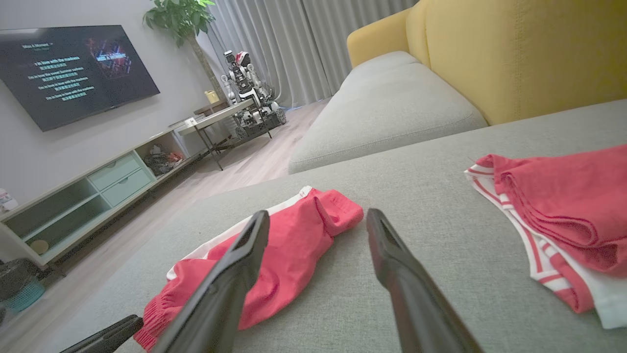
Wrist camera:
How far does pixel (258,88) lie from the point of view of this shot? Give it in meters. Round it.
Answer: 2.6
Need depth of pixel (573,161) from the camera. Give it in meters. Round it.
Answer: 0.2
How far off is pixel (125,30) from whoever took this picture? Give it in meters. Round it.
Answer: 2.5
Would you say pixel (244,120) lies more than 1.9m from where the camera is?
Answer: yes
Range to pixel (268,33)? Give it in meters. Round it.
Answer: 3.1
